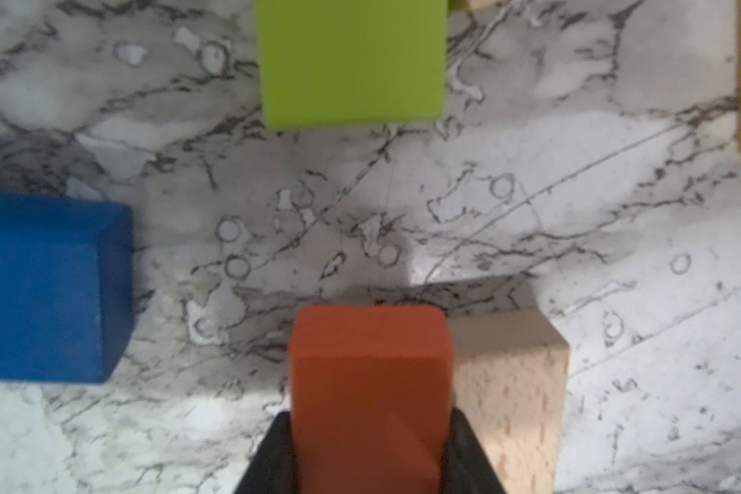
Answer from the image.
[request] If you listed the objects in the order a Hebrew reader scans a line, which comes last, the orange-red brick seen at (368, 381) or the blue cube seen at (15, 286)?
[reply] The blue cube
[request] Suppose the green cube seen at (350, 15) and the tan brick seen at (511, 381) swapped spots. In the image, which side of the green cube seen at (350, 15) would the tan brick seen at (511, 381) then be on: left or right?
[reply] Left
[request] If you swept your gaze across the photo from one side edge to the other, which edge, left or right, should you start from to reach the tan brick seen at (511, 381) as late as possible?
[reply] Left
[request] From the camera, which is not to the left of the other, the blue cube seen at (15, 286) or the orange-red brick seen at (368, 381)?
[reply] The orange-red brick
